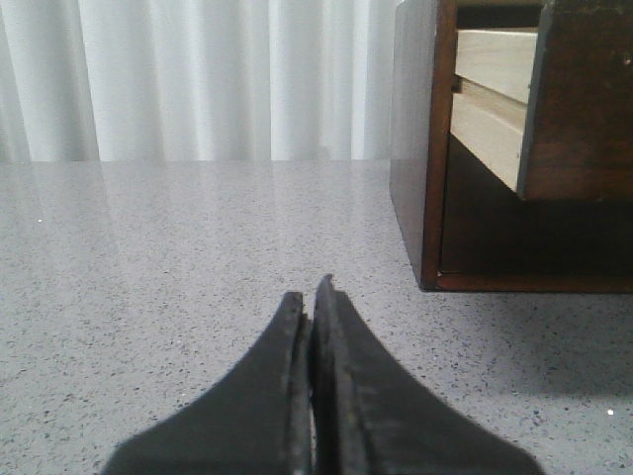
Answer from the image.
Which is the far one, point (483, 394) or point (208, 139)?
Point (208, 139).
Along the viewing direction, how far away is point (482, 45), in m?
0.250 m.
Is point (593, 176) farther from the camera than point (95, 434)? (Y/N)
N.
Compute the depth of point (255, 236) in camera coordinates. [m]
0.461 m.
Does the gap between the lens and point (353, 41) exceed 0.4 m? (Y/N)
Y.
